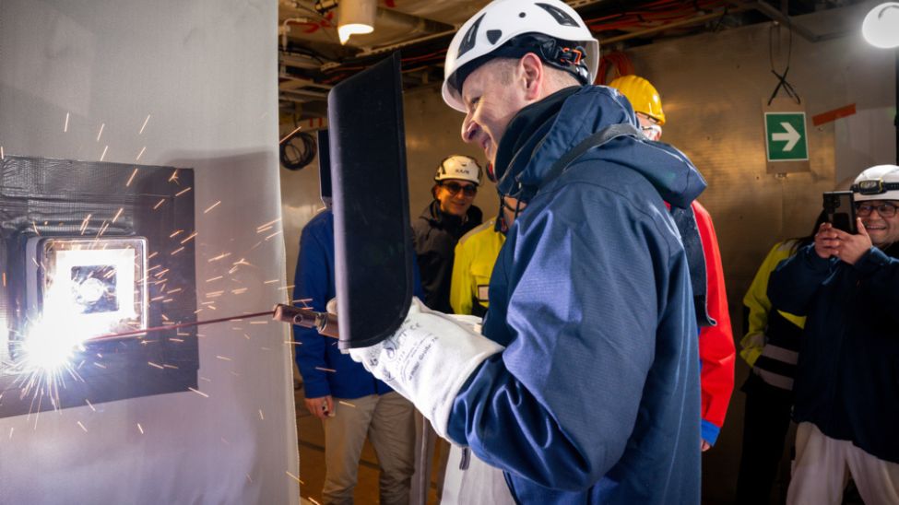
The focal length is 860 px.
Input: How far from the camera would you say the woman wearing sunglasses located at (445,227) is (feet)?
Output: Approx. 11.6 ft
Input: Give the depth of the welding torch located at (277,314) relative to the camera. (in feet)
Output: Approx. 4.4 ft
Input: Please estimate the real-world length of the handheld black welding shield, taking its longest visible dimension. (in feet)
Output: Approx. 1.3 ft
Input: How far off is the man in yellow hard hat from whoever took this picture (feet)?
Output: Approx. 7.3 ft
